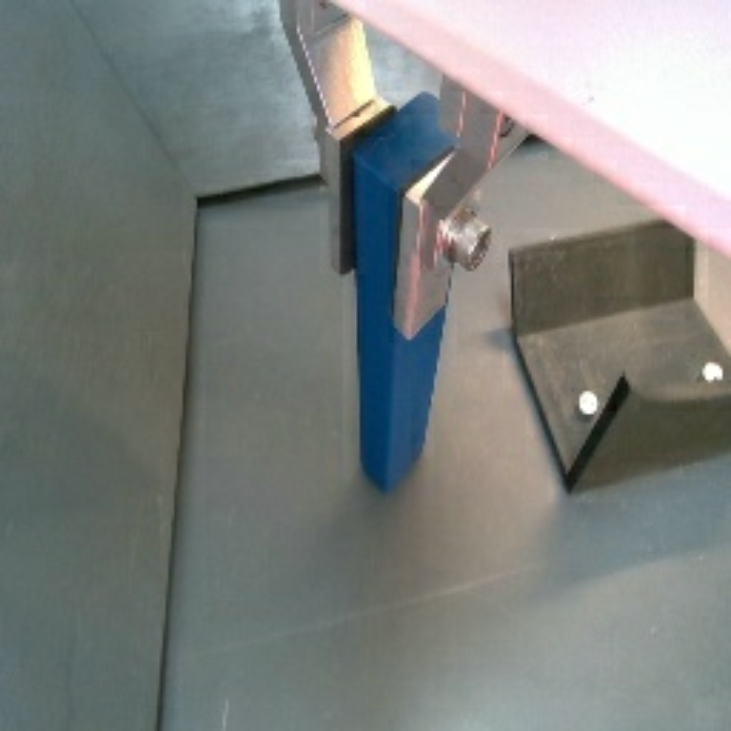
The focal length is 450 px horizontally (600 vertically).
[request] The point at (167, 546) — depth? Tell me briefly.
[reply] I'd estimate 22.4 centimeters.
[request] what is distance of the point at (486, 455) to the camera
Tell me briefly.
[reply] I'd estimate 24.8 centimeters.
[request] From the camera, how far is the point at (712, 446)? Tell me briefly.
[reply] 23.1 centimeters from the camera.
